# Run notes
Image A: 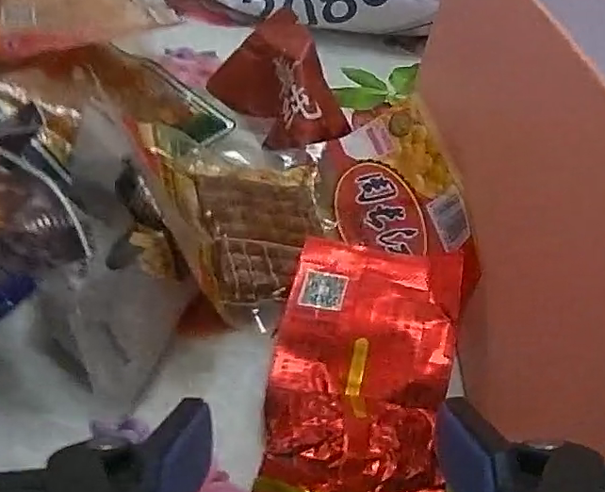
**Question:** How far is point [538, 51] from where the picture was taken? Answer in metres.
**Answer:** 0.215

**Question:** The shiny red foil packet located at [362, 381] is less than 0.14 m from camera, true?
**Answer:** No

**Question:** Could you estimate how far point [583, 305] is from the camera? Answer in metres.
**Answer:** 0.168

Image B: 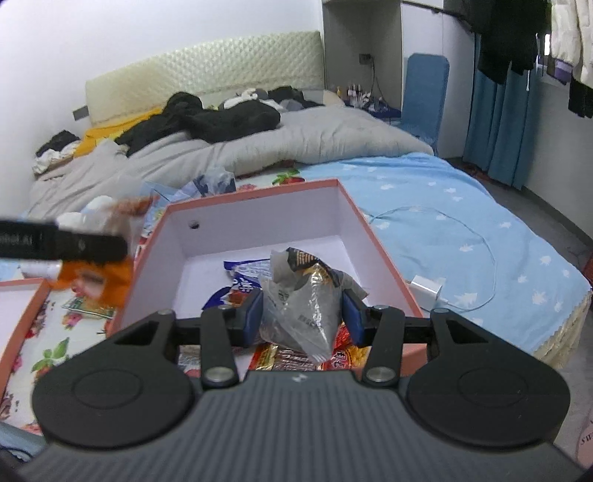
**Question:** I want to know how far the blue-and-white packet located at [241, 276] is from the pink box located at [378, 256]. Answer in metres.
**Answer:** 0.195

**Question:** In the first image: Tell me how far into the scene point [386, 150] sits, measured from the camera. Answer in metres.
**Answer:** 0.291

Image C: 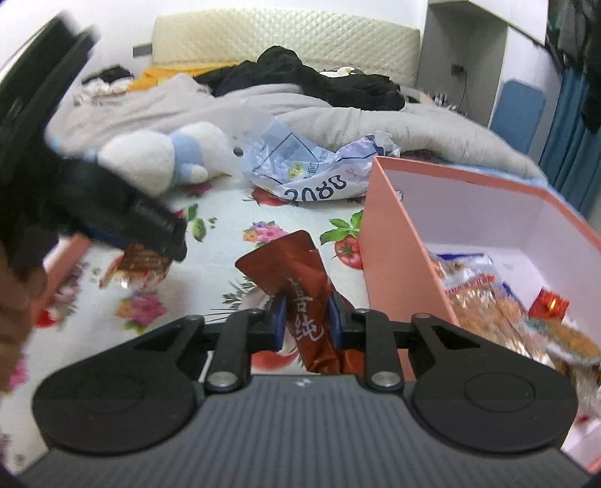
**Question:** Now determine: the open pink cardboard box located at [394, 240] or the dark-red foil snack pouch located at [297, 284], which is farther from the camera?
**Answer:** open pink cardboard box

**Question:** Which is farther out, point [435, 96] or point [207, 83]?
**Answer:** point [435, 96]

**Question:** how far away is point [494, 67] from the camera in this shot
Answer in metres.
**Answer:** 1.272

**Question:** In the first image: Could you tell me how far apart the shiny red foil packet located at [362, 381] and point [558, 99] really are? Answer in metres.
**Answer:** 0.105

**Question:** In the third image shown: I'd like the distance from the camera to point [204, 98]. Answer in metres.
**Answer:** 0.728

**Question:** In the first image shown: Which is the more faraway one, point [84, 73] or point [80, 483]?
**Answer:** point [84, 73]

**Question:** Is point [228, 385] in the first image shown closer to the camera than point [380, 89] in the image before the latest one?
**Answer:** Yes

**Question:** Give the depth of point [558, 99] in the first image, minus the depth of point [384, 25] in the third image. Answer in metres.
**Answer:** -1.226

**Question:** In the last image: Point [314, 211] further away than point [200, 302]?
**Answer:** Yes

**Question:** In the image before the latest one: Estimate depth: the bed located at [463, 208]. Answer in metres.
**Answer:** 0.568

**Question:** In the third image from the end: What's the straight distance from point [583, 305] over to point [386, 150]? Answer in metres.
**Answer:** 0.140

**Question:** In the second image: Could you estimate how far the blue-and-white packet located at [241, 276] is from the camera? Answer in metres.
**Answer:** 0.386

